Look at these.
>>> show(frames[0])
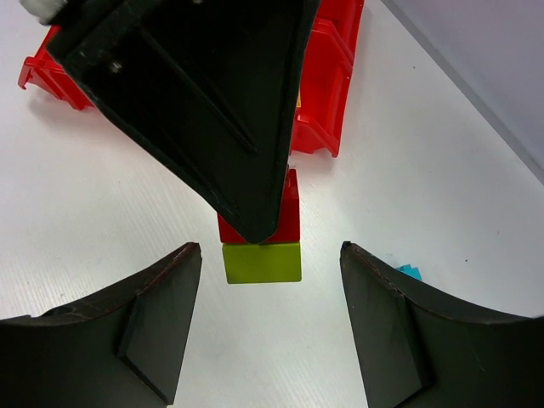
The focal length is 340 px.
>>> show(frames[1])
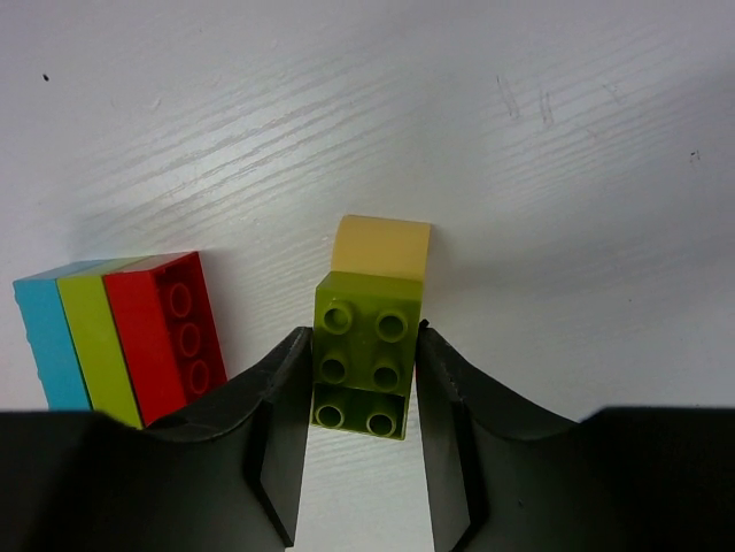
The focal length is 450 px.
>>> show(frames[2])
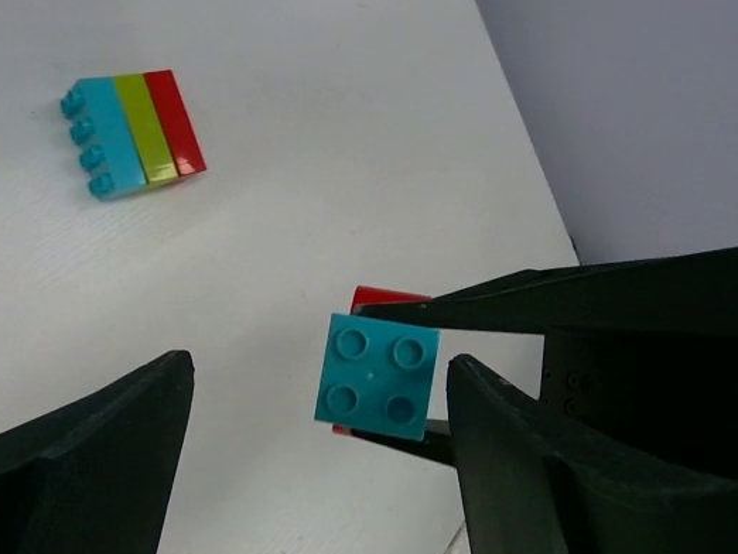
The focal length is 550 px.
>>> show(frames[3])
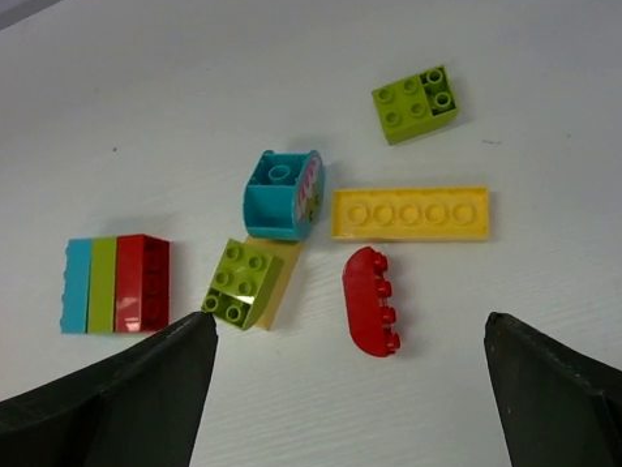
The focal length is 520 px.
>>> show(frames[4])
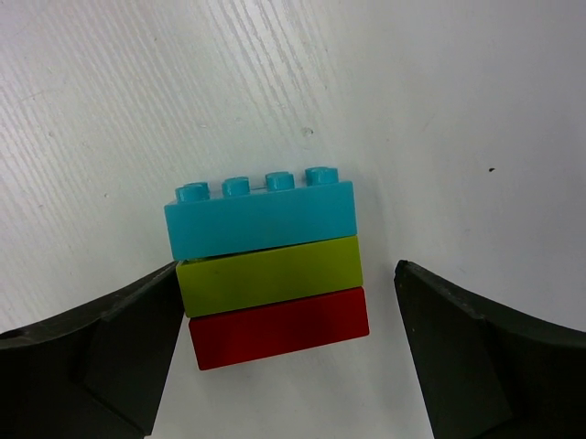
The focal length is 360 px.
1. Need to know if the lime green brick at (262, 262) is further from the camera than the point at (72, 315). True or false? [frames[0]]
true
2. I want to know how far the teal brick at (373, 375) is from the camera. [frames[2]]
15.6 cm
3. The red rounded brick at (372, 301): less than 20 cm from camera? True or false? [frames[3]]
false
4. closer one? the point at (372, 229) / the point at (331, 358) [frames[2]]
the point at (331, 358)
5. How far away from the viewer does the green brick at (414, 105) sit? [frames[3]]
30.7 cm
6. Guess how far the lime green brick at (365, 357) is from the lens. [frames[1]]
13.5 cm
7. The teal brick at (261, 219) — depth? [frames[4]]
12.1 cm
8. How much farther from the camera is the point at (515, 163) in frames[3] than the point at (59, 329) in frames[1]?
13.9 cm
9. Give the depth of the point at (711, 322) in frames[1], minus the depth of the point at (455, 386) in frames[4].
5.9 cm
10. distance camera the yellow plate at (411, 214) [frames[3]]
31.0 cm
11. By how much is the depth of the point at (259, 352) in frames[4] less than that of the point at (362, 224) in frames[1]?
3.1 cm
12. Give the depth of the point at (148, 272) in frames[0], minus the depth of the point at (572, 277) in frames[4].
-6.8 cm
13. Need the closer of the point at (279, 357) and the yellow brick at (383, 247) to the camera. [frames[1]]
the point at (279, 357)
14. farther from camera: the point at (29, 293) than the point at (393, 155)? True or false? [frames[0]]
false
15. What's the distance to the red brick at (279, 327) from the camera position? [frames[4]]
12.9 cm
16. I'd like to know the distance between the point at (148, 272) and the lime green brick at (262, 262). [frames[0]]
4.6 cm
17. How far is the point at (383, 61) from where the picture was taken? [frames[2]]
50.9 cm
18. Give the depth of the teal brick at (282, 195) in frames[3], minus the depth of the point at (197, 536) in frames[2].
-5.3 cm
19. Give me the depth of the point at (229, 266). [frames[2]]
38.3 cm
